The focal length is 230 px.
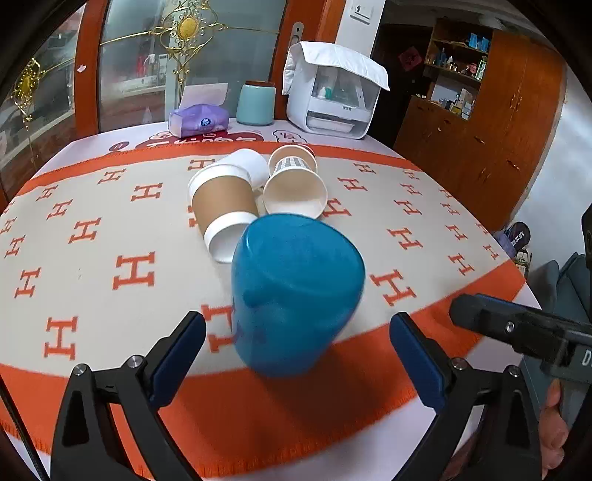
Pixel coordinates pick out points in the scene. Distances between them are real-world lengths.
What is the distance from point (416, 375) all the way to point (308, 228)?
0.278 ft

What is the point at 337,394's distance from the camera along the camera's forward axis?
0.143 m

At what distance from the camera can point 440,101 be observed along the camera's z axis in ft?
5.014

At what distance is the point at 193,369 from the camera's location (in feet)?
0.446

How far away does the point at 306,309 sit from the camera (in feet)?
0.292

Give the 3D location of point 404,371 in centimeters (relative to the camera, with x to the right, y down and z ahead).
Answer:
(9.6, 10.5, 16.2)

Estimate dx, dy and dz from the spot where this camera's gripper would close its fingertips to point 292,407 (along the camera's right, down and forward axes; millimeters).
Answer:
(-1, 74, 1)

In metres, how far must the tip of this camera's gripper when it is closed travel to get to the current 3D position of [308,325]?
0.037

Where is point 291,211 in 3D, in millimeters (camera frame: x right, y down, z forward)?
(-4, -47, 268)

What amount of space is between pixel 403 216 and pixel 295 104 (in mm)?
473

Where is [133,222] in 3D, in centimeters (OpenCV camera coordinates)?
(-19.4, -3.4, 22.3)

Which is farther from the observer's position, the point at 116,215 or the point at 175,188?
the point at 175,188

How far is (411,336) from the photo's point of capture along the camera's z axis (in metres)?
0.085

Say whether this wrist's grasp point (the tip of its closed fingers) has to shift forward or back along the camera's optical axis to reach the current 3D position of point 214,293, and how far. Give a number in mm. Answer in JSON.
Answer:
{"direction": "forward", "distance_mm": 56}

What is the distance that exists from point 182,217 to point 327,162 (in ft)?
1.066

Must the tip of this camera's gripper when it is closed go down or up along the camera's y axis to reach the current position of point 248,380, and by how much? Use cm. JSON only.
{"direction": "down", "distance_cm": 5.7}

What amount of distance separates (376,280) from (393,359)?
9.0cm

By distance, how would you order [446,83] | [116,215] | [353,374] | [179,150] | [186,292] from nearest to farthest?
1. [353,374]
2. [186,292]
3. [116,215]
4. [179,150]
5. [446,83]

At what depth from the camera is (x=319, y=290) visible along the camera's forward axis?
3.47 inches

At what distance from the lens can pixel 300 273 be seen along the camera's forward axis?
0.091 m

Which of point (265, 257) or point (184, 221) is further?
point (184, 221)

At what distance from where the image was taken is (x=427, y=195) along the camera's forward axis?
0.464 m

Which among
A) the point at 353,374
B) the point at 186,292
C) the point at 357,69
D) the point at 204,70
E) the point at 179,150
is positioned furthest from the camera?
the point at 204,70

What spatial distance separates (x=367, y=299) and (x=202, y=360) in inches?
6.33

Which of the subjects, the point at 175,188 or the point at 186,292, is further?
the point at 175,188

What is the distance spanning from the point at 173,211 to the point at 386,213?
12.45 inches

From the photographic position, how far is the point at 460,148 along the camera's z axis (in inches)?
53.11
